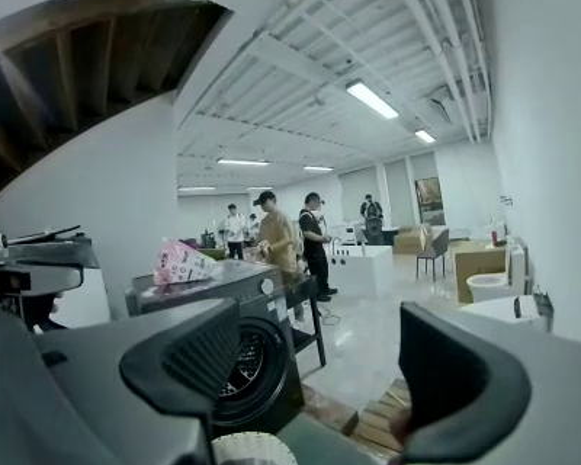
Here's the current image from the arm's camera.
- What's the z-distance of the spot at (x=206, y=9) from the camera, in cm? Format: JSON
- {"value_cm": 101.2}
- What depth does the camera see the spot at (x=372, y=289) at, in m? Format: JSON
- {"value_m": 3.240}
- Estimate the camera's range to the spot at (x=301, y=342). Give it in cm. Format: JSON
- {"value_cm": 168.9}
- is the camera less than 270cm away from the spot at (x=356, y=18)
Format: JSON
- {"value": true}
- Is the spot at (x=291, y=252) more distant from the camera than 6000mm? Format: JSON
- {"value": false}
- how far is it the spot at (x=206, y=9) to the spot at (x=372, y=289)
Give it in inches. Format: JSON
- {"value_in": 148.5}
